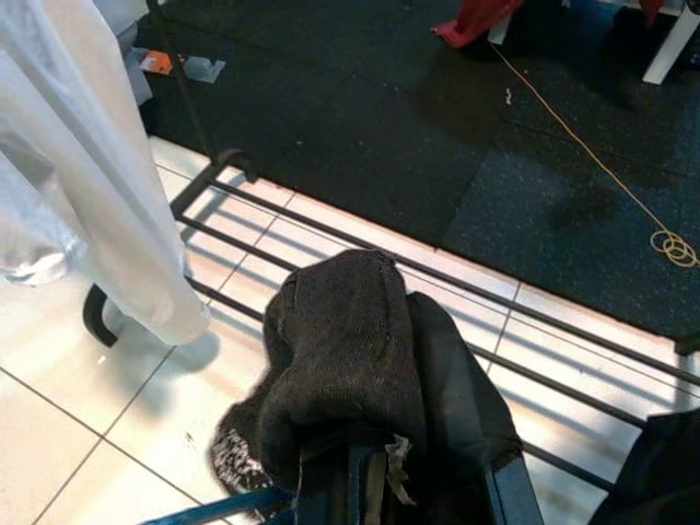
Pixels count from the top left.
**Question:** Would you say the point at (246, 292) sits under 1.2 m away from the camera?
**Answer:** yes

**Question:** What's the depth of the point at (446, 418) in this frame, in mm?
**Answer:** 68 mm

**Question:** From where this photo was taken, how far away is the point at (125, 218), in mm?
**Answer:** 468 mm

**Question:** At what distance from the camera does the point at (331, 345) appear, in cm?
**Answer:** 7 cm

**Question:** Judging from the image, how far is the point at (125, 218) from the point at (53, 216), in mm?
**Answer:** 124 mm

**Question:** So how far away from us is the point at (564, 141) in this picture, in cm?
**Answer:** 107 cm

